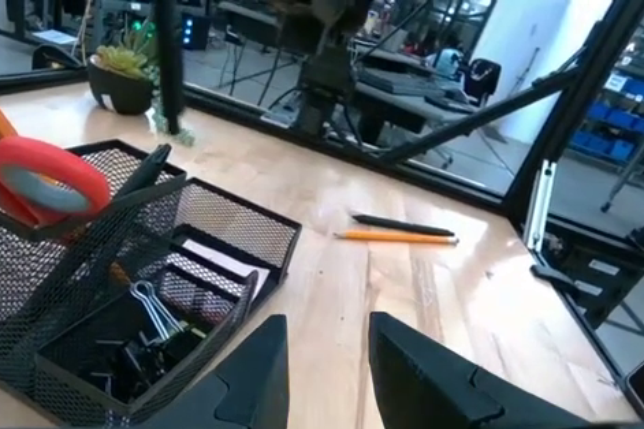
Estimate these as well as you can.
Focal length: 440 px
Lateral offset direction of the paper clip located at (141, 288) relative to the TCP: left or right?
Left.
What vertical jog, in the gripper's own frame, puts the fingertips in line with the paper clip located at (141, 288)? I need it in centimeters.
Down: 4.9 centimeters.
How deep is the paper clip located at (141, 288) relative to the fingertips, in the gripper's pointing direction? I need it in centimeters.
12.9 centimeters.
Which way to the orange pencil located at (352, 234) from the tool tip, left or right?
Right.
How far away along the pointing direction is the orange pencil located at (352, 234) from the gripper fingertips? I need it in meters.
0.356 meters.
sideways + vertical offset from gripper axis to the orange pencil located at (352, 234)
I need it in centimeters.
Right: 6.1 centimeters; down: 9.0 centimeters.
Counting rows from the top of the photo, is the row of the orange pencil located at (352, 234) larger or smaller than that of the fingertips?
Smaller.
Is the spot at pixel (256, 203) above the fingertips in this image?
Yes.
